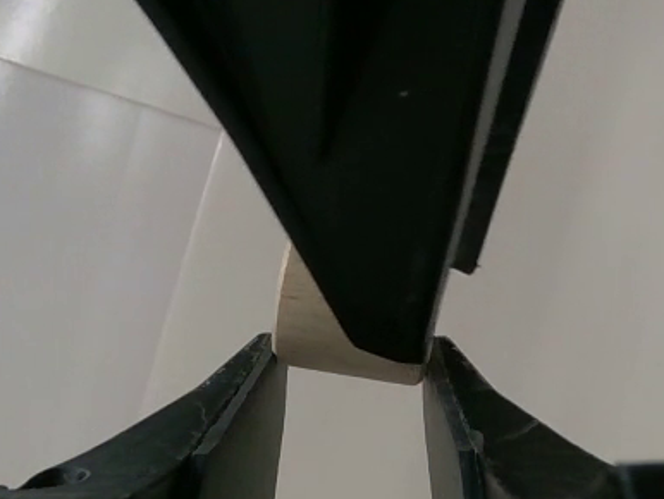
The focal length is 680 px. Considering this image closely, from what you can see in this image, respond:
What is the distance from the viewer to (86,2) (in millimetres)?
638

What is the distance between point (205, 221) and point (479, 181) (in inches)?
18.10

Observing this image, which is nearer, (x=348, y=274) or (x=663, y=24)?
(x=348, y=274)

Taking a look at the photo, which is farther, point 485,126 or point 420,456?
point 420,456

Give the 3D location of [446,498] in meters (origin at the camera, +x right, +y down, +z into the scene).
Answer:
(0.017, 0.037, 0.099)

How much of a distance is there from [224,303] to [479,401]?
0.510m

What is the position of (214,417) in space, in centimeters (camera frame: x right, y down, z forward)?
(-1.7, 2.4, 9.7)

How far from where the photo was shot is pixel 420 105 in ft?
0.311

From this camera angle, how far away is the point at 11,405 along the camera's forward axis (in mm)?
638

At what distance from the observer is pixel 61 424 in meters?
0.636

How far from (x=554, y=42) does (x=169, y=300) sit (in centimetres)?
41.4

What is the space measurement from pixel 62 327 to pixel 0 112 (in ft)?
0.672

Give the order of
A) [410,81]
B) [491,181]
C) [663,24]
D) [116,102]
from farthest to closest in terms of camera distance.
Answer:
1. [116,102]
2. [663,24]
3. [491,181]
4. [410,81]

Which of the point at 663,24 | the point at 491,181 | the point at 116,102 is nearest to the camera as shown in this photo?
the point at 491,181

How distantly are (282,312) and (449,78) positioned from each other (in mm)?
54

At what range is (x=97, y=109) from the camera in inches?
25.05

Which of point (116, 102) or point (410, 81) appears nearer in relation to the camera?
point (410, 81)

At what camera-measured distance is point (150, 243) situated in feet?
2.069

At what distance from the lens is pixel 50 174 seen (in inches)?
25.08

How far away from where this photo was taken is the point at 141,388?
0.630 metres

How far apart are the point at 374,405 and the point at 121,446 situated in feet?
1.694

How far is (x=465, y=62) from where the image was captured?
9.1 centimetres

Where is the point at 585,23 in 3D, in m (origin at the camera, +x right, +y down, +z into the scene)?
(0.221, -0.197, 0.578)
